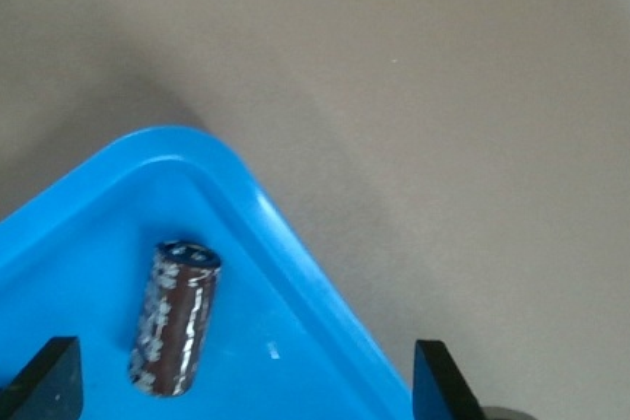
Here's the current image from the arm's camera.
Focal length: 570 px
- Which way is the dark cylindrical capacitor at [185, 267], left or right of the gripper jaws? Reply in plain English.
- For the dark cylindrical capacitor, it's left.
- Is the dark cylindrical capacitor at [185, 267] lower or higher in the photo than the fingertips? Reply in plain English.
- The dark cylindrical capacitor at [185, 267] is higher in the photo.
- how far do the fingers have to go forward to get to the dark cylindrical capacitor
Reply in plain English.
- It's 6.4 cm.
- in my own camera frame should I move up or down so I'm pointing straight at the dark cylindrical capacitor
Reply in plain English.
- Up, in the camera frame.
